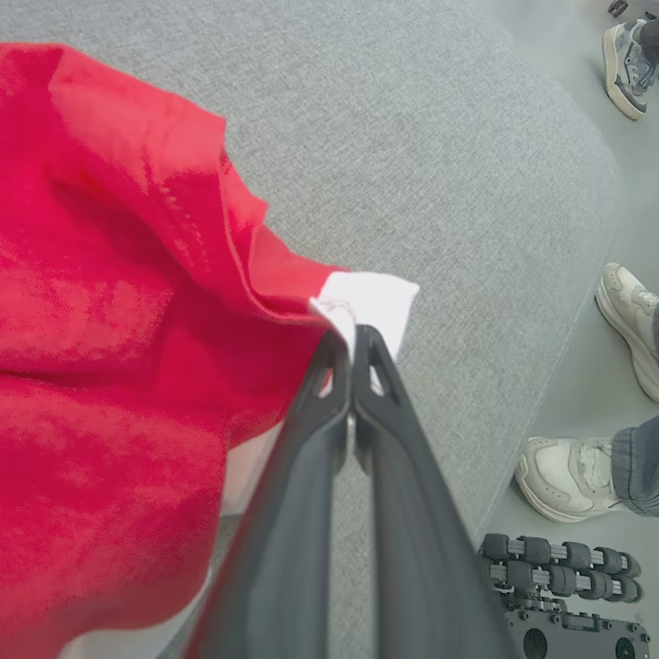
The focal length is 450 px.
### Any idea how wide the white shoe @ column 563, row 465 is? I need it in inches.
4.9 inches

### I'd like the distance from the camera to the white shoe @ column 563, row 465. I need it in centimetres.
58.5 centimetres

